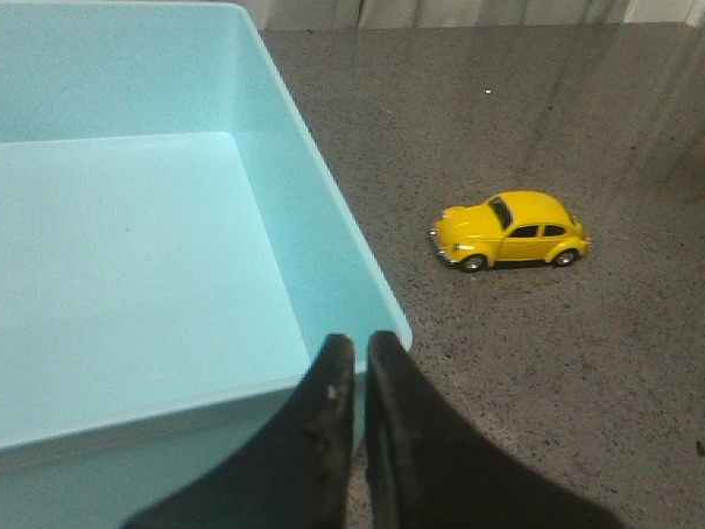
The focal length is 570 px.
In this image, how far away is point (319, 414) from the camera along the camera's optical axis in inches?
3.14

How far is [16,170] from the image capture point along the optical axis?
395 millimetres

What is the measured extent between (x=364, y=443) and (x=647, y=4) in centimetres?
93.2

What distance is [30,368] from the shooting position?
0.955 ft

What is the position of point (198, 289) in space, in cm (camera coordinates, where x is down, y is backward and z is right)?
(1.5, -34.1, -9.0)

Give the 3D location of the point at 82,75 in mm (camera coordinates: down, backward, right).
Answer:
(-131, -396, -186)

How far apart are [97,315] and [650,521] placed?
0.986 feet

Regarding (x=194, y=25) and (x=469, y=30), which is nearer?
(x=194, y=25)

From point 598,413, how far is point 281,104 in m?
0.25

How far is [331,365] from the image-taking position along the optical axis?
97 millimetres

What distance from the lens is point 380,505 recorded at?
9.1cm

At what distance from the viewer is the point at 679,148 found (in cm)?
57.2

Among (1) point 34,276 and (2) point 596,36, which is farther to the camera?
(2) point 596,36

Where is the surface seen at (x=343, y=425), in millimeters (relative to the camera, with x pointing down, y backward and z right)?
(22, -80, -1)

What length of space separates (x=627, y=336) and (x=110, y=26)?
0.39m

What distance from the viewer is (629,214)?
47.2 centimetres

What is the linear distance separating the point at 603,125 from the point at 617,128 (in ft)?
0.05

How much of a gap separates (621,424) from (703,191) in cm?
30.0

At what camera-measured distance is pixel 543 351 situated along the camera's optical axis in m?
0.35

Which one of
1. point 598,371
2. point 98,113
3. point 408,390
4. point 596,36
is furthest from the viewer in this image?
point 596,36

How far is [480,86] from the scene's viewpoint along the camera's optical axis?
60.9 centimetres

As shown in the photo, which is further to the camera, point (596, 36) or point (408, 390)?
point (596, 36)

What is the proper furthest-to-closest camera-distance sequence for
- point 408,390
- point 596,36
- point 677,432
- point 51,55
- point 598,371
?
point 596,36
point 51,55
point 598,371
point 677,432
point 408,390
